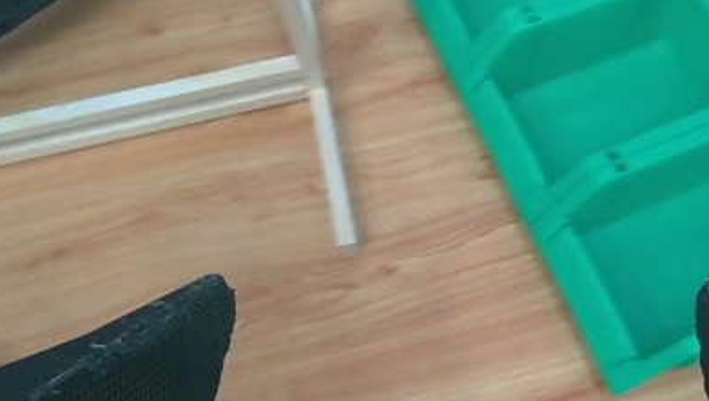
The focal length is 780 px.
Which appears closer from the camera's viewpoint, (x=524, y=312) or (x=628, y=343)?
(x=628, y=343)

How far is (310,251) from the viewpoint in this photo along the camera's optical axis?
54.8 centimetres

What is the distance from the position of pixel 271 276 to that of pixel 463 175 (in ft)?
0.493

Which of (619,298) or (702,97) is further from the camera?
(702,97)

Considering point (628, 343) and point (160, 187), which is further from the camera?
point (160, 187)

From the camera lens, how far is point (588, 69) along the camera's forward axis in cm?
57.0

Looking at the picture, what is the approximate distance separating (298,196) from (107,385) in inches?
18.11

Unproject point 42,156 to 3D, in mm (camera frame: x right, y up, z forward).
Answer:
(-221, 32, 611)

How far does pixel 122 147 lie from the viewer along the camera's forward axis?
23.83 inches

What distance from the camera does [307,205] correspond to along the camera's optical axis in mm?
564

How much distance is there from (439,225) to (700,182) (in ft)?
0.609

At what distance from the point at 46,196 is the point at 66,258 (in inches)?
2.07

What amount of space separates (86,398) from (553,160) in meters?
0.479

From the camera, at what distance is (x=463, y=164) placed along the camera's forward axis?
55.8 cm

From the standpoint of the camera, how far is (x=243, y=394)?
1.684 feet

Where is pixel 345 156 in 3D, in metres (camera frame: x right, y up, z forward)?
(-0.004, 0.032, 0.575)

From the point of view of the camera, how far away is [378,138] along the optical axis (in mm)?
578

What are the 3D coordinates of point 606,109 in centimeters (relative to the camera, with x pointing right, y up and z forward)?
(18.7, 6.7, 55.5)

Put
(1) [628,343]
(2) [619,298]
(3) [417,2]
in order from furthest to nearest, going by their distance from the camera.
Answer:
(3) [417,2] → (2) [619,298] → (1) [628,343]

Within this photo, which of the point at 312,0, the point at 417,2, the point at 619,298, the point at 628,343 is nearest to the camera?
the point at 628,343

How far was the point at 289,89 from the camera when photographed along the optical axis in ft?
1.917

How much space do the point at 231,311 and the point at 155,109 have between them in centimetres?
45.0

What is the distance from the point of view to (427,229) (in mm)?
541
